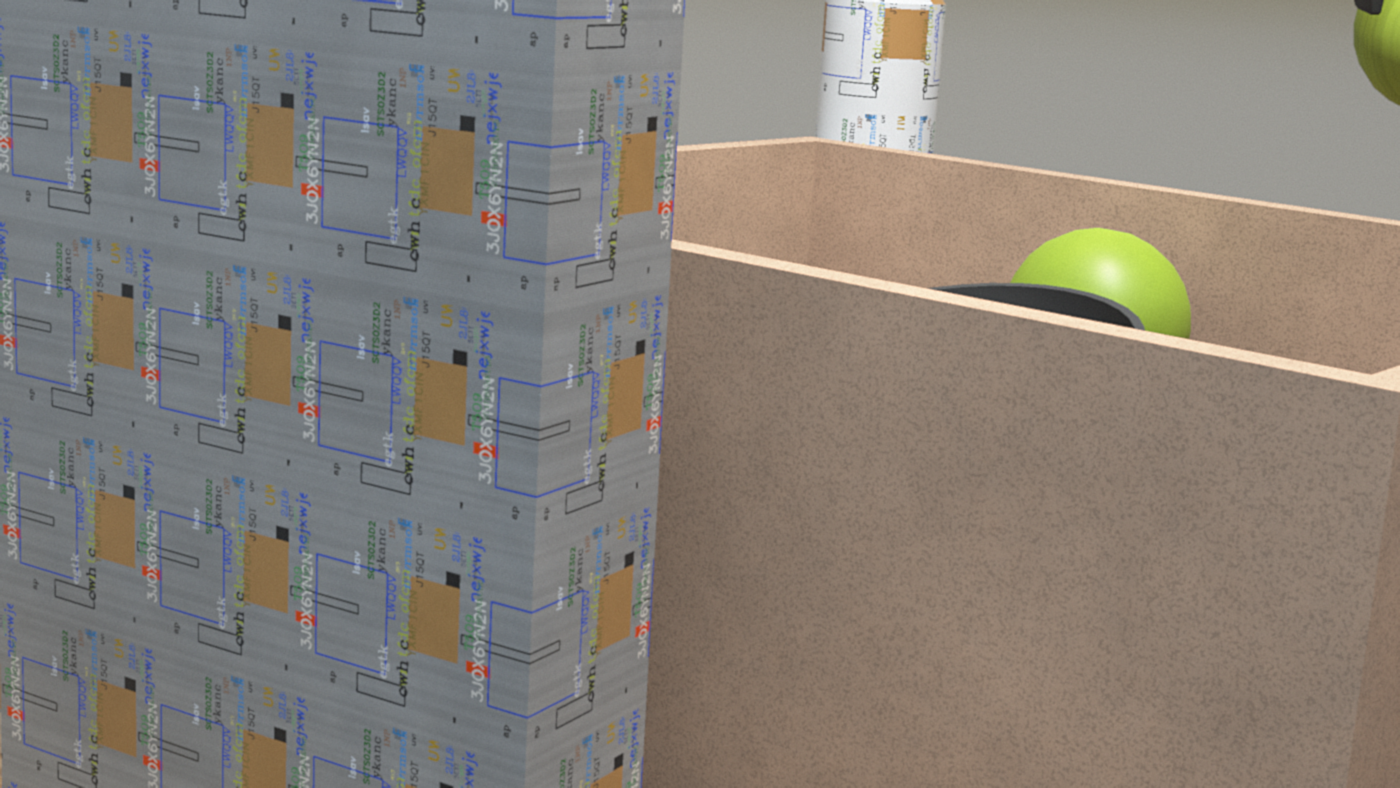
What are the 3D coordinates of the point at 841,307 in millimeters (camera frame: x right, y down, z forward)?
(39, -24, 561)

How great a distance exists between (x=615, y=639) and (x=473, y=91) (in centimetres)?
15.2

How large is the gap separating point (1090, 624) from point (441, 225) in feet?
0.641

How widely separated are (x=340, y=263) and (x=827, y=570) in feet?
0.542

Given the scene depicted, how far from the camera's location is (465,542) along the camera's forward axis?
510 millimetres

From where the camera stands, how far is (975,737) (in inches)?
21.72

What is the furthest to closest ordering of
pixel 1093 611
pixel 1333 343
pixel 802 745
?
pixel 1333 343 → pixel 802 745 → pixel 1093 611

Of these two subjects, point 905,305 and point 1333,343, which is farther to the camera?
point 1333,343

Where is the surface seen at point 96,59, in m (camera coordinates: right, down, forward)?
(-0.165, -0.091, 0.550)

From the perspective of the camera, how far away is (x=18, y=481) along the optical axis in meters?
0.596

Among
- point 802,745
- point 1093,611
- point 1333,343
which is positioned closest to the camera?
point 1093,611

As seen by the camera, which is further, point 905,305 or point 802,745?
point 802,745

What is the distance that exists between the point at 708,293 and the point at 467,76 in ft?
0.428

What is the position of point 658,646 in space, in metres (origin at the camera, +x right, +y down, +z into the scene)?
(-0.013, 0.078, 0.625)

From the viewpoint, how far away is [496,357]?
19.49 inches

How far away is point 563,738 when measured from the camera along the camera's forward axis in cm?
52.6

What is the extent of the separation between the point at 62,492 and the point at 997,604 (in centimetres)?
27.1

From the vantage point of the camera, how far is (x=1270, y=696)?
0.493m

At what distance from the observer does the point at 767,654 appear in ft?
1.957

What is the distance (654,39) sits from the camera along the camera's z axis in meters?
0.506

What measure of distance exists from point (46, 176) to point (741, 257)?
0.199 m

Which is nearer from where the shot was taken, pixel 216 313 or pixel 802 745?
pixel 216 313

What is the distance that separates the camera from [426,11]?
488 mm
